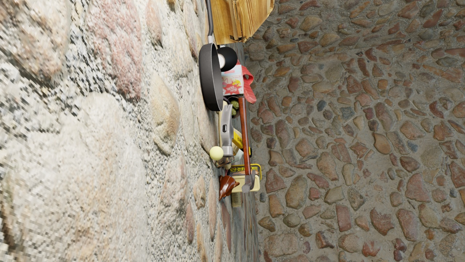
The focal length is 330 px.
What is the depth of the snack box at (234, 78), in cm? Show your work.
Edges: (235, 65), (235, 94)
True span ≈ 12.0 cm
Apparent span = 94 − 65 = 29 px
Depth = focal length × true span / apparent span = 330 × 12.0 / 29 = 136.6 cm
